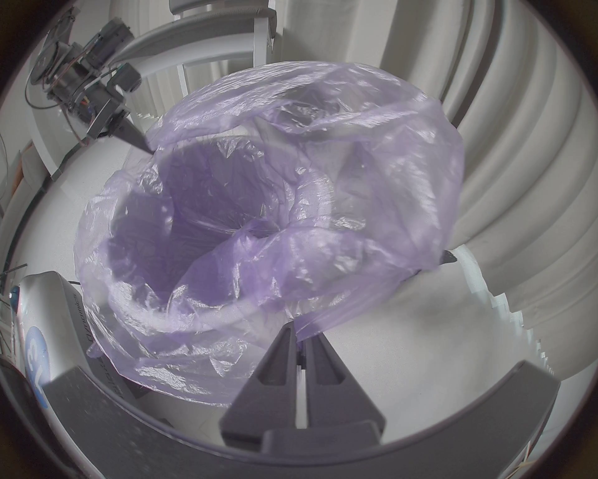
Question: Please report the distance between the lens and pixel (386,335). Use a full sentence.
Answer: From the viewpoint of this photo, pixel (386,335) is 11.2 inches away.

Question: What distance separates pixel (420,340) from pixel (386,335)? Use a full sentence.
Answer: The straight-line distance between pixel (420,340) and pixel (386,335) is 3.8 inches.

Question: How far is pixel (419,344) from where the picture was taken? Use a full sentence.
Answer: Pixel (419,344) is at a depth of 10.7 inches.

Question: Compute the depth of pixel (411,294) in camera coordinates. Use a full sentence.
Answer: The distance from the camera to pixel (411,294) is 13.1 inches.

Question: So how far away from us is pixel (399,359) in this picture? Use a full sentence.
Answer: Looking through the camera, pixel (399,359) is about 10.1 inches away.

Question: Estimate depth: pixel (390,356). Use a full sentence.
Answer: From the look of it, pixel (390,356) is 10.2 inches from the camera.

Question: Range to pixel (420,340)? Use a full sentence.
Answer: Looking through the camera, pixel (420,340) is about 10.9 inches away.

Question: Estimate the real-world distance between pixel (411,294) and pixel (419,344). Use a full sentence.
Answer: The actual distance between pixel (411,294) and pixel (419,344) is close to 4.7 inches.

